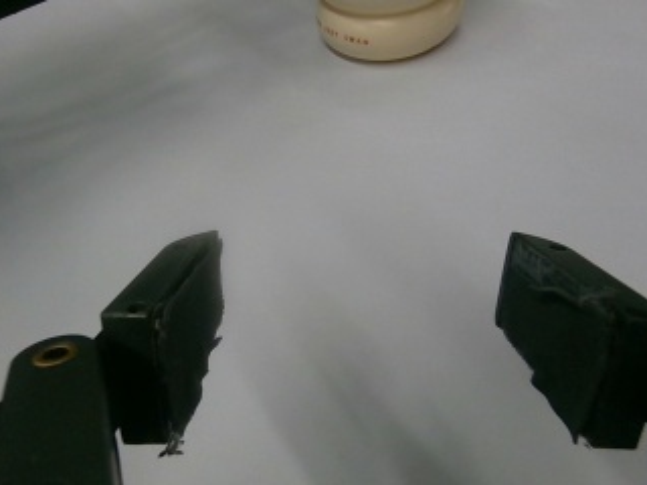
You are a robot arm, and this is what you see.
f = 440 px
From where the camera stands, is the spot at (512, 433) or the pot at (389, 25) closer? In this photo, of the spot at (512, 433) and the pot at (389, 25), the one closer to the camera is the spot at (512, 433).
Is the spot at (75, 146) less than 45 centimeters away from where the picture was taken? yes
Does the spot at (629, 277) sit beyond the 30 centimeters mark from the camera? no
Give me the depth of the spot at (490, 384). The spot at (490, 384) has a depth from the camera of 16.8 centimeters.
